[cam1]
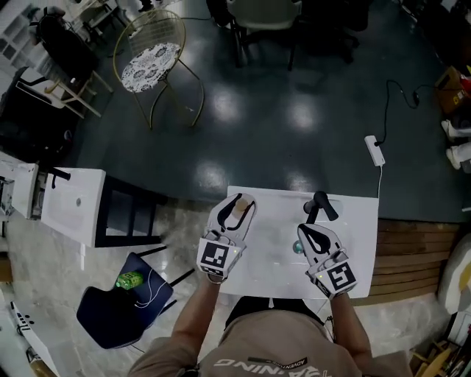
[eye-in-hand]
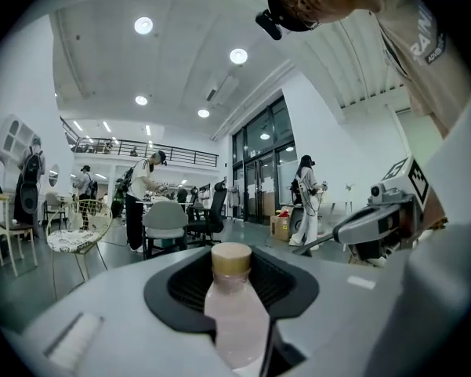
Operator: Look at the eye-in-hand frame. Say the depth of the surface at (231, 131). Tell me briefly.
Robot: Maybe 5.80 m.
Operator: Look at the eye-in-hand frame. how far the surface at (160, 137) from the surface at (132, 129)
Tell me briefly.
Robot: It comes to 1.97 m.
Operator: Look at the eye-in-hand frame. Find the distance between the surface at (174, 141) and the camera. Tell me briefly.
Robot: Around 5.63 m.
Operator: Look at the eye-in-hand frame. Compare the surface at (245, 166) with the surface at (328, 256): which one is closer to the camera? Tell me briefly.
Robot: The surface at (328, 256), it seems.
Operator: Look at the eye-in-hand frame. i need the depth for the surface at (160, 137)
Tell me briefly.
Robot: Around 5.37 m.
